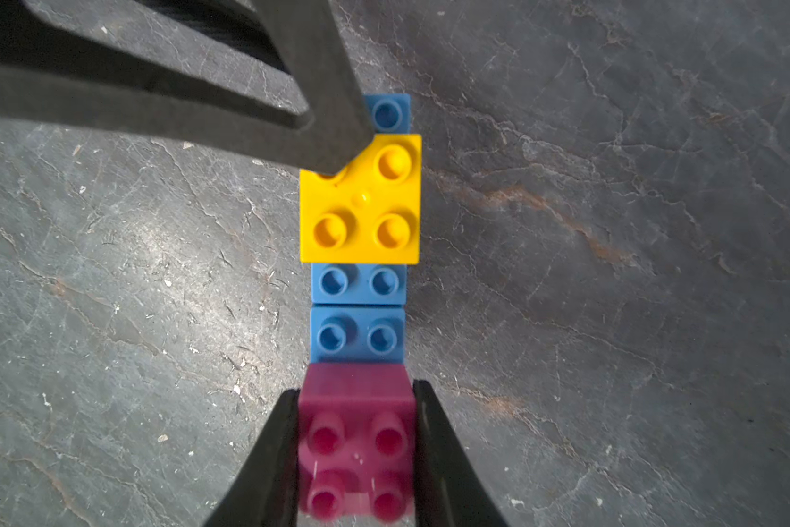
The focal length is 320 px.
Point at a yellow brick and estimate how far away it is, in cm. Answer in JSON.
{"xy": [357, 207], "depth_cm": 8.6}
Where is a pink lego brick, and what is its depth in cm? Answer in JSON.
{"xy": [357, 400], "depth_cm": 8.7}
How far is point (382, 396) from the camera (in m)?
0.087
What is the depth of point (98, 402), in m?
0.192
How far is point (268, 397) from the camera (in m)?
0.188
